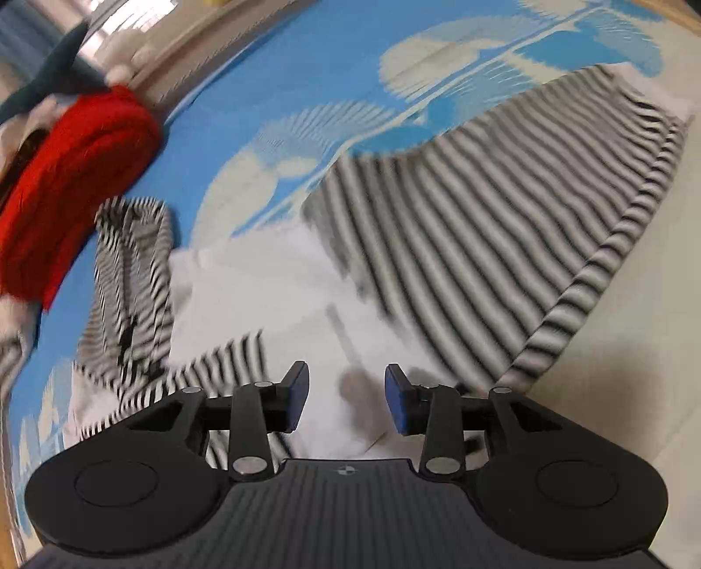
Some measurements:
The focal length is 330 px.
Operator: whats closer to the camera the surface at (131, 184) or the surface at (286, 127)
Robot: the surface at (286, 127)
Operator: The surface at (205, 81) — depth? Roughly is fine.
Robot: 25 inches
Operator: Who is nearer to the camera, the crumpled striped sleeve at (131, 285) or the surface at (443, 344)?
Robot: the surface at (443, 344)
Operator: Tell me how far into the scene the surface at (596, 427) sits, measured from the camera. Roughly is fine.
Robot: 5 inches
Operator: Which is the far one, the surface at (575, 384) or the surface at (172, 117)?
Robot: the surface at (172, 117)
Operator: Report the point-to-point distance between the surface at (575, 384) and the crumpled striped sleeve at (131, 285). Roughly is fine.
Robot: 18 inches
